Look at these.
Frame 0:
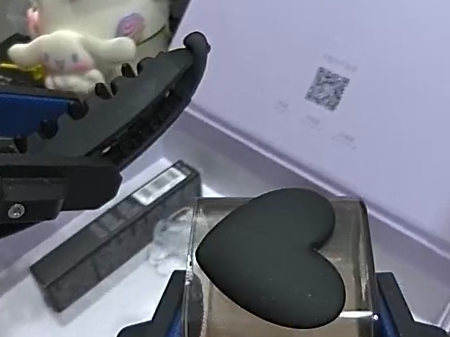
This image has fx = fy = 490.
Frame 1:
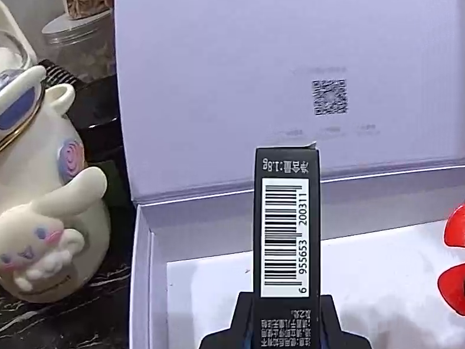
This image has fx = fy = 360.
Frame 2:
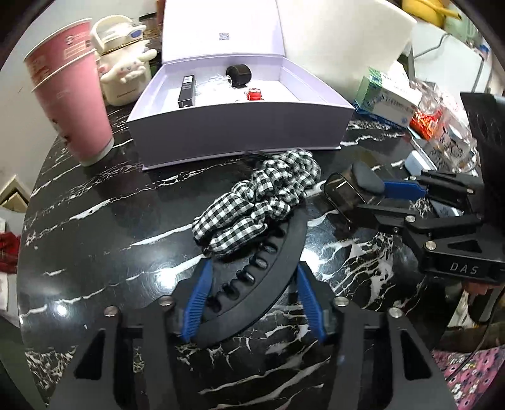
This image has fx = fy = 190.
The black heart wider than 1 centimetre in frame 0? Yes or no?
yes
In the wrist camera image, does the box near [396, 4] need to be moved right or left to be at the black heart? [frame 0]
left
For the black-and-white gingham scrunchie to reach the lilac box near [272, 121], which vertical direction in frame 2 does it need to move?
up
